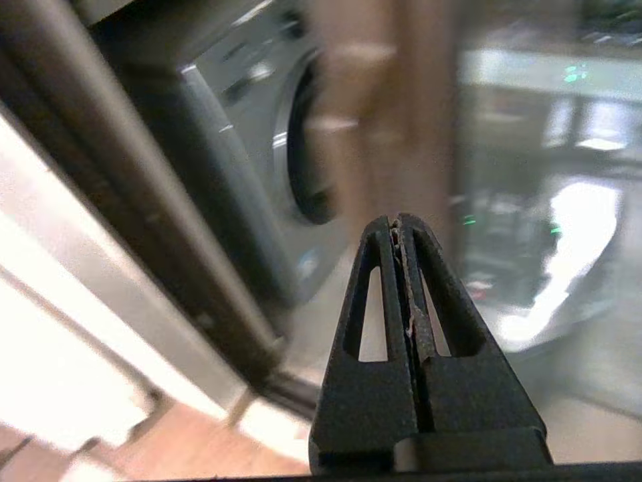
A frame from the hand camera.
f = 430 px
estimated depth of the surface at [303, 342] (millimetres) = 1292
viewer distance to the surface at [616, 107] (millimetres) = 1400
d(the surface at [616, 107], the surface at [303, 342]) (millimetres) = 1318
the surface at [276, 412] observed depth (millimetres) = 1190
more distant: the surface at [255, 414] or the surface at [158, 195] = surface at [255, 414]
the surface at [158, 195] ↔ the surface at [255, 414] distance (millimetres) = 694
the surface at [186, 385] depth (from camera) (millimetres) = 1012
